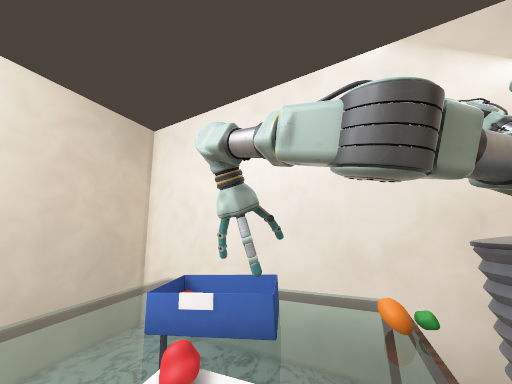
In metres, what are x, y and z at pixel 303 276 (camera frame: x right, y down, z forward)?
(0.413, 0.735, 1.605)

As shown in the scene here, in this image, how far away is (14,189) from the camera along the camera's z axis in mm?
1557

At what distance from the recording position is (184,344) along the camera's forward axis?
449mm

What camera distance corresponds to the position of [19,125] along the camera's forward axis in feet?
5.328

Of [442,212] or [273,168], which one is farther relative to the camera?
[273,168]

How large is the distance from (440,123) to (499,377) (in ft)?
6.240

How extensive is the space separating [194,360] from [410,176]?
573 millimetres

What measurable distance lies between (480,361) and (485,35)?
7.182 ft

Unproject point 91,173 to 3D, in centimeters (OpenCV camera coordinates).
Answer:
(-183.4, -20.6, 205.8)

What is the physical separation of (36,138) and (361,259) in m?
3.045

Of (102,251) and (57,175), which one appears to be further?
(102,251)

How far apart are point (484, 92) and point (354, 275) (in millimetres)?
1593

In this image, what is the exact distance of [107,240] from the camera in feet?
6.954

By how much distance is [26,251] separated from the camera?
157.6 centimetres

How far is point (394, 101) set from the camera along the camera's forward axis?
0.502 feet

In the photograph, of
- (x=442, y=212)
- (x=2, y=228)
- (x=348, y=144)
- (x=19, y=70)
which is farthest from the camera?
(x=19, y=70)

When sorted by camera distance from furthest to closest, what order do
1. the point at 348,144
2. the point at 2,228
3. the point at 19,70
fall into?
the point at 19,70, the point at 2,228, the point at 348,144

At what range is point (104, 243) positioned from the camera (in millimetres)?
2090

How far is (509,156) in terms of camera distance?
207mm

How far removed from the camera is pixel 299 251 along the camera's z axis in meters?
1.652

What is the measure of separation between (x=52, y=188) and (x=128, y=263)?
44.17 inches

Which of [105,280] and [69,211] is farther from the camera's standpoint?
[105,280]

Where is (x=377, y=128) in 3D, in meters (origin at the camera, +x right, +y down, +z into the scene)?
(0.104, -0.054, 0.158)
